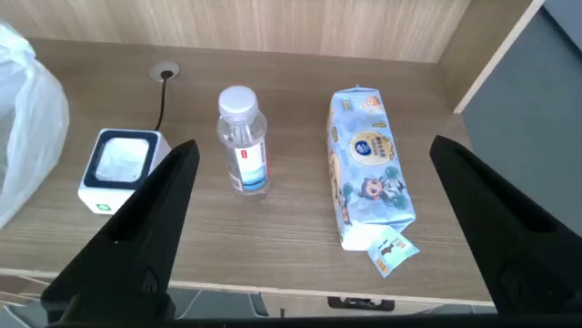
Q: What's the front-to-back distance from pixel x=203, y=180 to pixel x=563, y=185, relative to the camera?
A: 0.911 m.
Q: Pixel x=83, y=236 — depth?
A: It's about 0.415 m away.
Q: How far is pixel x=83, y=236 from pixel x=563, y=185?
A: Around 1.841 m, point to point.
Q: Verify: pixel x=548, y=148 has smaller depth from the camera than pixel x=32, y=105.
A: Nope.
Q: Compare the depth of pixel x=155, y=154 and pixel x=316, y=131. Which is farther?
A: The farther one is pixel x=316, y=131.
